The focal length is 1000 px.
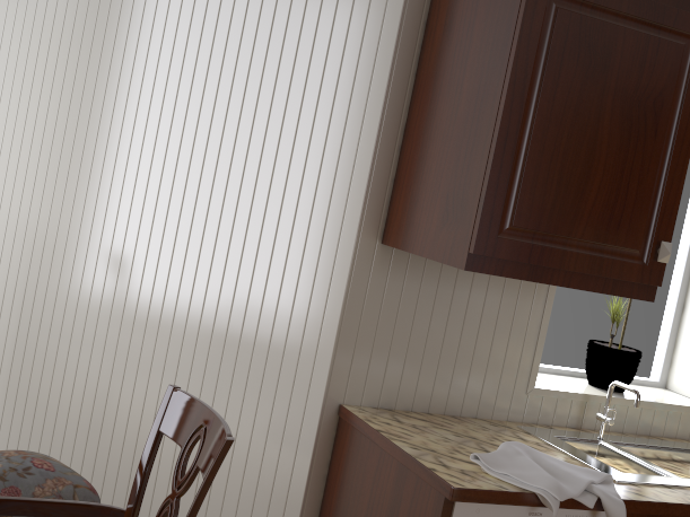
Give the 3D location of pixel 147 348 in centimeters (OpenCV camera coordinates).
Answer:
(-60, 27, 302)

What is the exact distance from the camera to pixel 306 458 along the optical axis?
2685mm

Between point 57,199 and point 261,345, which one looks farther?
point 57,199

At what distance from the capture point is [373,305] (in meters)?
2.68

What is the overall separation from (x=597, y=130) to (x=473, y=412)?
36.7 inches

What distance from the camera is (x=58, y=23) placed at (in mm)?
3320

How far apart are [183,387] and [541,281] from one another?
1.15 meters

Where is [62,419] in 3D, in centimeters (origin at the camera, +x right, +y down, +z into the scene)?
(-91, 52, 322)

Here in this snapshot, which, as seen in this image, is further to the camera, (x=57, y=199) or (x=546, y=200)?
(x=57, y=199)

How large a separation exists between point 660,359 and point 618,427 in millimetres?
470

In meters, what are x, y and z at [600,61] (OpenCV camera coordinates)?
(0.59, -0.45, 2.31)

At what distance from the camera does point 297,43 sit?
2765 mm

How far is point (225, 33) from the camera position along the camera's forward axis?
2.91 meters

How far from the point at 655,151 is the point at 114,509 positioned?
1.48 m

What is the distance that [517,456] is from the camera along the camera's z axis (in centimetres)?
238

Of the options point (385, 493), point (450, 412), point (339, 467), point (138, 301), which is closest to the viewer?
point (385, 493)

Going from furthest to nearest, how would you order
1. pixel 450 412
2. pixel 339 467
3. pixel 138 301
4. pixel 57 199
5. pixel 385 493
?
pixel 57 199
pixel 138 301
pixel 450 412
pixel 339 467
pixel 385 493

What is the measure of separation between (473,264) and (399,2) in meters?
0.76

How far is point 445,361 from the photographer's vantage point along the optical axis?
280 cm

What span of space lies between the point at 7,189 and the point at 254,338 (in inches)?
47.5

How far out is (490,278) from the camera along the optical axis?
2.82 meters

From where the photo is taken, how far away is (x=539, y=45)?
2243 millimetres

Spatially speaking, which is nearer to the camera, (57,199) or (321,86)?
(321,86)
